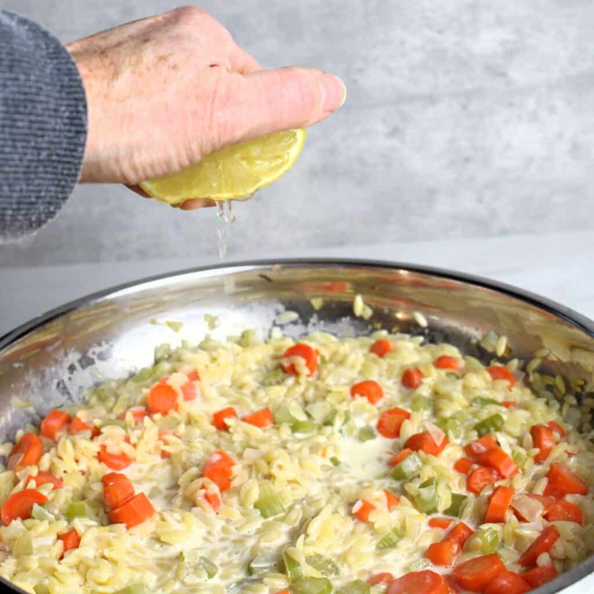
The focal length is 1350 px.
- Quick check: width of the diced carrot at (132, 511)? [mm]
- 17 millimeters
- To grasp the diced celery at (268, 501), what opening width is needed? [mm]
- 10 millimeters
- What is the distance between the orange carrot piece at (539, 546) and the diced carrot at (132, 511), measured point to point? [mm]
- 147 millimeters
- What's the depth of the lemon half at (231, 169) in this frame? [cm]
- 48.4 centimeters
